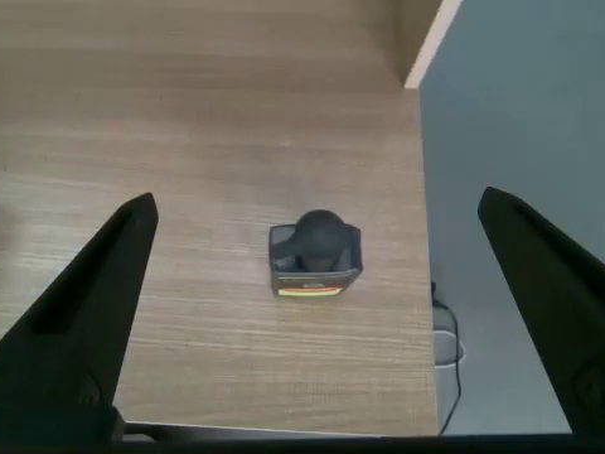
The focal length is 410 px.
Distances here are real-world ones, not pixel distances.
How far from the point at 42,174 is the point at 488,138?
4.053ft

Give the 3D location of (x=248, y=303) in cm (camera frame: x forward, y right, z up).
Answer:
(37.0, -4.9, -6.9)

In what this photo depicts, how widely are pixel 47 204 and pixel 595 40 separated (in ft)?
5.747

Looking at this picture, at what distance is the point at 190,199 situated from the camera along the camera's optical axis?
0.397m

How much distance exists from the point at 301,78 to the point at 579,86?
1316 mm

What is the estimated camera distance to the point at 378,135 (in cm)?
43.8

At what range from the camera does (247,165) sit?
414 millimetres

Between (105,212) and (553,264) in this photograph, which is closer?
(553,264)

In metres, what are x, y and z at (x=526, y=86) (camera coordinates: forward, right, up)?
(1.357, 0.721, 0.455)

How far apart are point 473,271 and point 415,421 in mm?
896

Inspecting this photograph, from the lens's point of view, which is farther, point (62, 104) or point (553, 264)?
point (62, 104)

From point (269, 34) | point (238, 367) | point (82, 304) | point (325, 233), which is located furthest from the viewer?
point (269, 34)

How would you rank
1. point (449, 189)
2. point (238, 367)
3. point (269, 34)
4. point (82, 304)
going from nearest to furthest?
point (82, 304) < point (238, 367) < point (269, 34) < point (449, 189)

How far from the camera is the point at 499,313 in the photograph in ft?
3.713

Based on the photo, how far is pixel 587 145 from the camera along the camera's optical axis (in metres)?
1.292

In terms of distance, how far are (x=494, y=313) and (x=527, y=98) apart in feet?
2.307

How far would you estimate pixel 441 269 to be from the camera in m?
1.163

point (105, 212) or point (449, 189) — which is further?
point (449, 189)

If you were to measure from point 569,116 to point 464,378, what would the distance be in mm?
886

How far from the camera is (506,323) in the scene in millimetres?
1124

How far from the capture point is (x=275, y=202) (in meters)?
0.404

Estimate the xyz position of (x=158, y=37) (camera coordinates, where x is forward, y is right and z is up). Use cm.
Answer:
(45.9, -16.5, 21.6)

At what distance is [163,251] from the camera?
1.241ft
